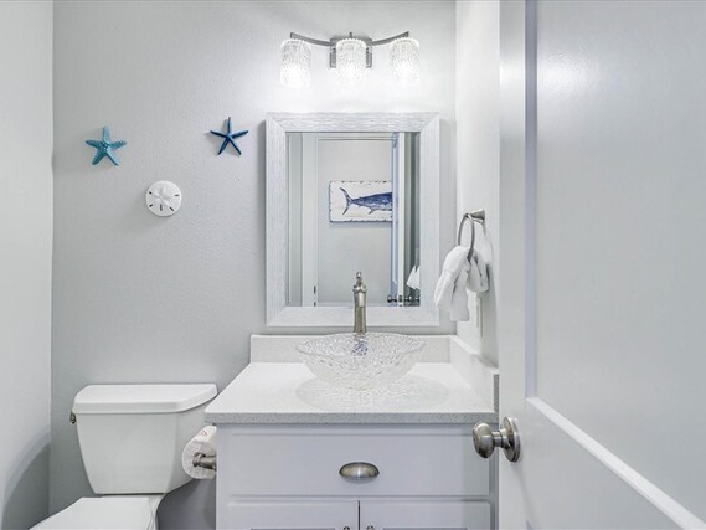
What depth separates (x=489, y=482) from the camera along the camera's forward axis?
1243mm

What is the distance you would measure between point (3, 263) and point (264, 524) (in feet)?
3.65

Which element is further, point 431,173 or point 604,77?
point 431,173

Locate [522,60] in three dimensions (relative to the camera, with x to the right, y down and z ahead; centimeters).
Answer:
(25, -30, 74)

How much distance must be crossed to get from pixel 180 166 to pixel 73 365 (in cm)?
81

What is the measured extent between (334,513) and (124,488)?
30.9 inches

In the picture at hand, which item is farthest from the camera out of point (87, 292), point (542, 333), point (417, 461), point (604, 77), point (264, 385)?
point (87, 292)

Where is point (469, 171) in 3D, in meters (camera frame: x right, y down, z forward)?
(0.37, -0.30, 1.60)

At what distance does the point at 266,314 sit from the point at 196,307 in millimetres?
250

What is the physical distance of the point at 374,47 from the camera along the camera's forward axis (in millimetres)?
1828

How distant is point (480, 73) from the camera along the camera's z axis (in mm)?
1452

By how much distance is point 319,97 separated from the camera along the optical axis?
1.82 metres

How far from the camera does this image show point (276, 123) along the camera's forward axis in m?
1.79

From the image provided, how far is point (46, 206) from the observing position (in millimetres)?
1759

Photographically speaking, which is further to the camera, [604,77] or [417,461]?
[417,461]

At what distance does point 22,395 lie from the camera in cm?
166

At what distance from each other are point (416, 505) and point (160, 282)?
115 centimetres

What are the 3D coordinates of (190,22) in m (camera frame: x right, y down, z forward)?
(-0.58, -0.87, 1.80)

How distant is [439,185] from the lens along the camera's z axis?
5.97 ft

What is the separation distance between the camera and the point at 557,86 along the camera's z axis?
64 cm

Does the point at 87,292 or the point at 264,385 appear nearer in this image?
the point at 264,385

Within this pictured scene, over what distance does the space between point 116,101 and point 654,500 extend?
1.93 metres

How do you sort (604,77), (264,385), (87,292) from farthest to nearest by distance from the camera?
(87,292), (264,385), (604,77)
